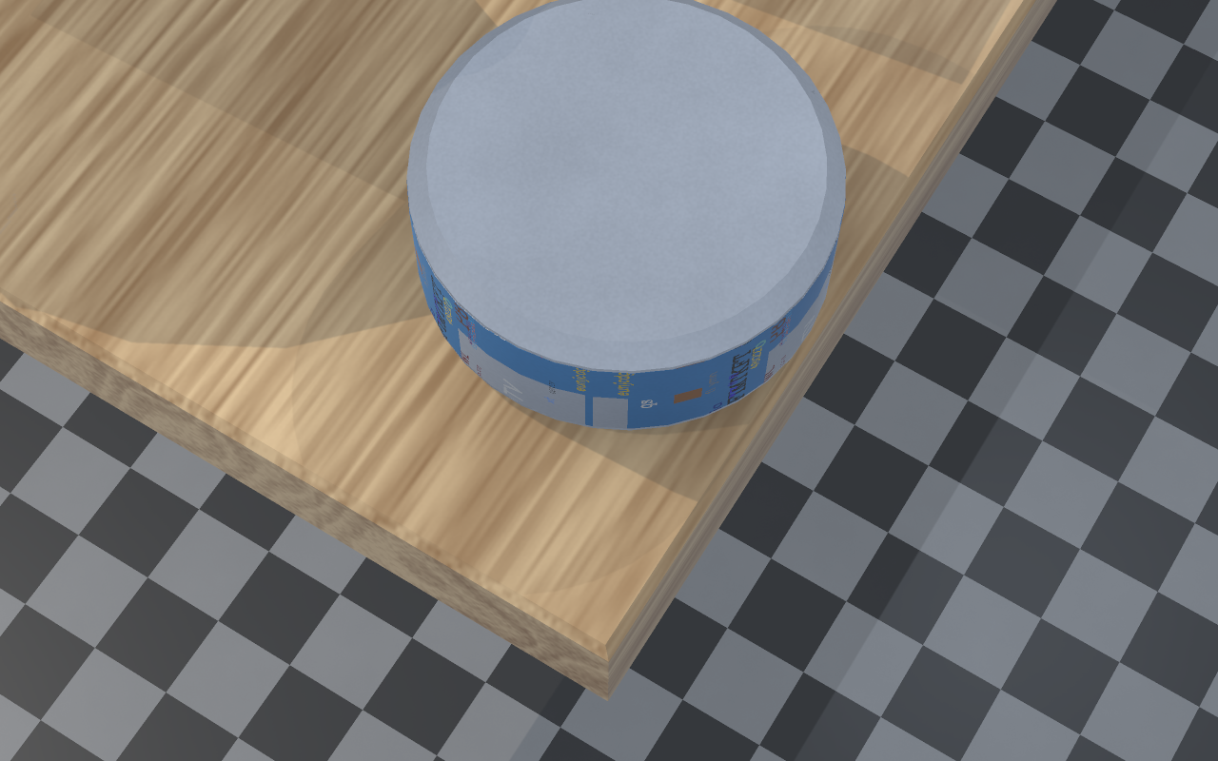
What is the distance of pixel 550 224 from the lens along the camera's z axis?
42.6cm

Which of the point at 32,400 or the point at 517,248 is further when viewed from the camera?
the point at 32,400

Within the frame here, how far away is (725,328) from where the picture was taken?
1.370 ft

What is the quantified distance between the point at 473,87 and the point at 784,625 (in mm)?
765

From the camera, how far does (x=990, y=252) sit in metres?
1.267

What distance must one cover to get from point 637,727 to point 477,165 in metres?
0.750

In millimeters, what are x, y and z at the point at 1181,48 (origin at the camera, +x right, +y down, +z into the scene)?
(338, -196, 1326)

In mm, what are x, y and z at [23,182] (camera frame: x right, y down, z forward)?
(-122, -41, 469)

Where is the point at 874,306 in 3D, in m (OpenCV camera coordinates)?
(0.147, -0.041, 1.251)

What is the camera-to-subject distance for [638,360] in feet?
1.366

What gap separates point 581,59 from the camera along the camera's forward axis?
1.448 ft

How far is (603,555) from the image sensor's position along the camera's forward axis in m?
0.435

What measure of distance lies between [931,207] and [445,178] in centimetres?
87.8

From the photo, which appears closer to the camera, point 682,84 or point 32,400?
point 682,84

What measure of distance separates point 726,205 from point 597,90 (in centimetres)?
3.6

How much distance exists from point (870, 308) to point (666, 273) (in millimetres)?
841

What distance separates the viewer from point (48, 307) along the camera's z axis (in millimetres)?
457

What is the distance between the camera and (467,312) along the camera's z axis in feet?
1.388

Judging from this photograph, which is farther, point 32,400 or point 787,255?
point 32,400

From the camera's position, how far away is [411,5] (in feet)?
1.604

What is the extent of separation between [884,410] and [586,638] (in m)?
0.812
